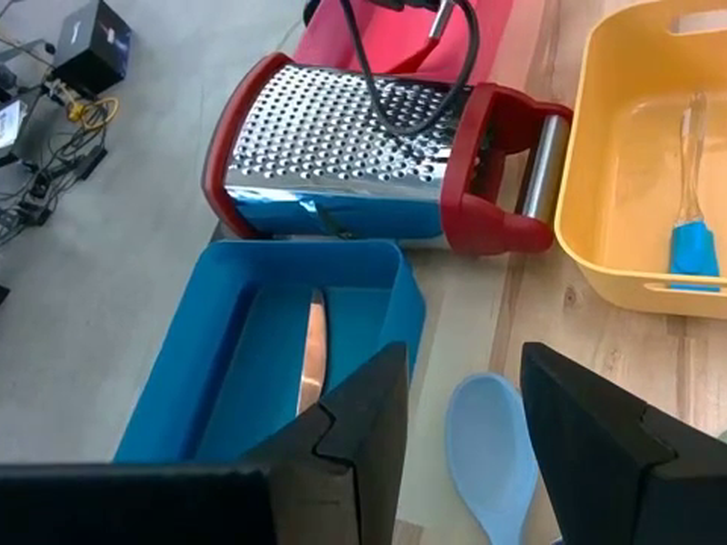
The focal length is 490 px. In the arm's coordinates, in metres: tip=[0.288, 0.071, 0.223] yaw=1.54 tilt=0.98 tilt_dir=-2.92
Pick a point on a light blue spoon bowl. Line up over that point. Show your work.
Light blue spoon bowl: at (492, 462)
Where the gripper would land: (572, 508)
Error right in the picture ≈ -0.041 m
Error up in the picture ≈ 0.026 m
Picture right, in the arm's axes = (cos(yaw), sin(yaw)) = (cos(1.54), sin(1.54)) = (0.031, 1.000)
Picture up, in the arm's axes = (-sin(yaw), cos(yaw)) = (-1.000, 0.031)
Move = error right * picture right + error up * picture up = -0.041 * (0.031, 1.000) + 0.026 * (-1.000, 0.031) = (-0.027, -0.040) m
Target = tip + move = (0.288, 0.071) + (-0.027, -0.040) = (0.261, 0.031) m
Length of the move = sqrt((-0.027)^2 + (-0.040)^2) = 0.048 m
Already lined up (within 0.02 m)? 0.048 >= 0.02, so no
